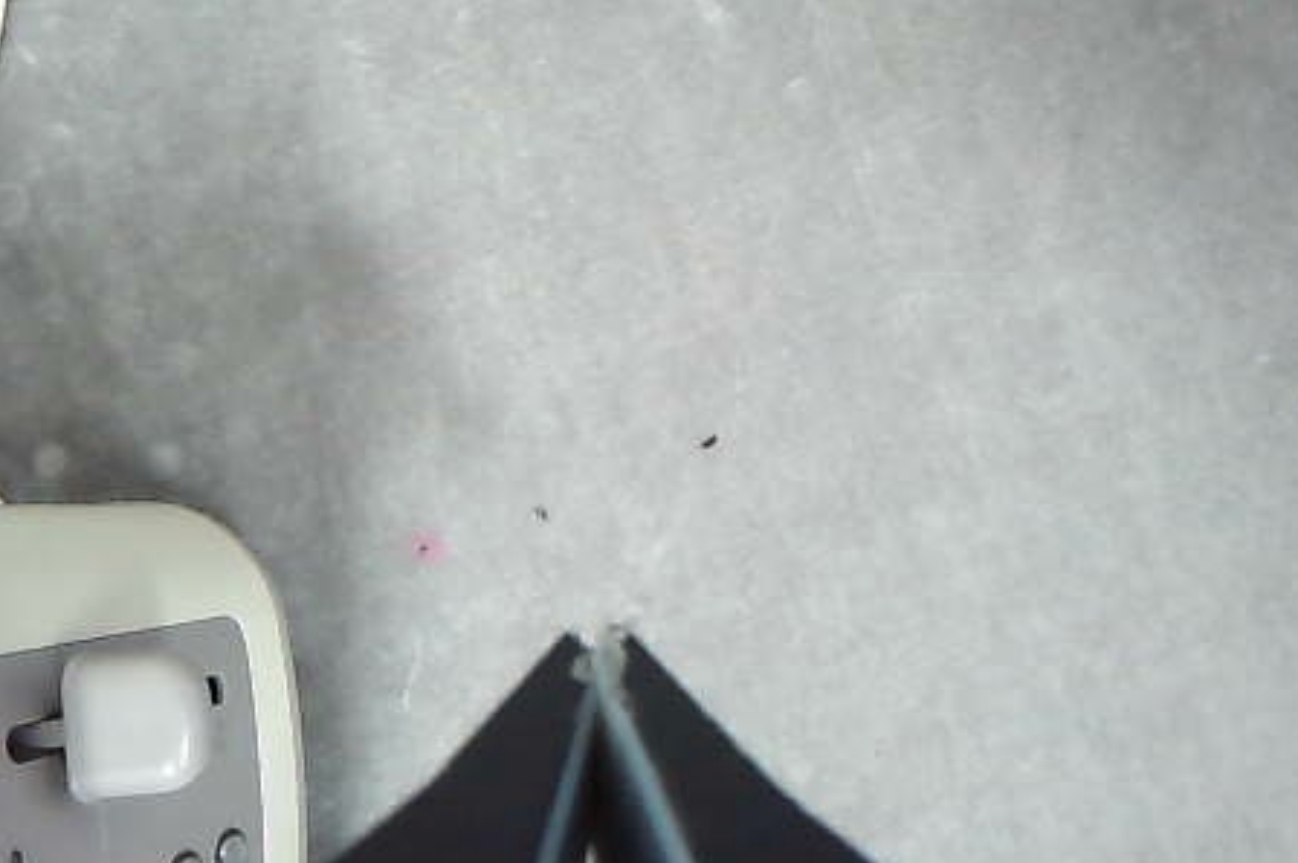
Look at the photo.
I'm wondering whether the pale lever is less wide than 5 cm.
yes
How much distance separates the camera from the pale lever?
approximately 25.4 cm
